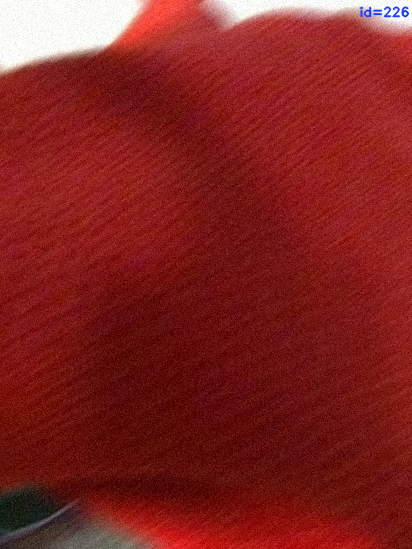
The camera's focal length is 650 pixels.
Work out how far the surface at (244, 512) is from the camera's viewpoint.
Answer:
6.1 cm
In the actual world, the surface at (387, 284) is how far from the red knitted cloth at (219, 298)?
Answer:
1.9 cm
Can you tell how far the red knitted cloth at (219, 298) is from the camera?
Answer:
6.0 cm
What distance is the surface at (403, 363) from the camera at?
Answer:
6.2 cm
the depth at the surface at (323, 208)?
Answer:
6.8 cm
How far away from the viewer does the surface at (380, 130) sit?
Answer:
7.5 cm
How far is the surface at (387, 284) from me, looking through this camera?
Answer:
6.6 cm
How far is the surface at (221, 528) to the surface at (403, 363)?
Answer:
2.4 cm
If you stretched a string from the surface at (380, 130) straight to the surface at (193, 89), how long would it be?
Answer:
2.2 cm
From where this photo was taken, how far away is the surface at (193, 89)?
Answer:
6.9 cm
